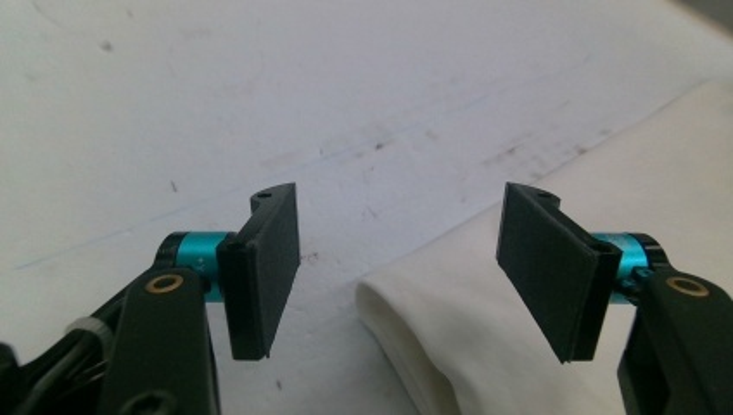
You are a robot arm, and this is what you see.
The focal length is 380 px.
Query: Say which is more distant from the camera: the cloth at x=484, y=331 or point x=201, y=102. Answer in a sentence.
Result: It would be point x=201, y=102.
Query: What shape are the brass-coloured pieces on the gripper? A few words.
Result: Round, like small rings
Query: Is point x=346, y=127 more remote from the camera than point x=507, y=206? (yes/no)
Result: Yes.
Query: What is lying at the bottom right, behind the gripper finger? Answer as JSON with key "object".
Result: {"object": "folded cloth"}
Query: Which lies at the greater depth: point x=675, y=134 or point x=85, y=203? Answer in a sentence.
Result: Point x=675, y=134 is further away.
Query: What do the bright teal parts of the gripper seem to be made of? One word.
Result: Metal
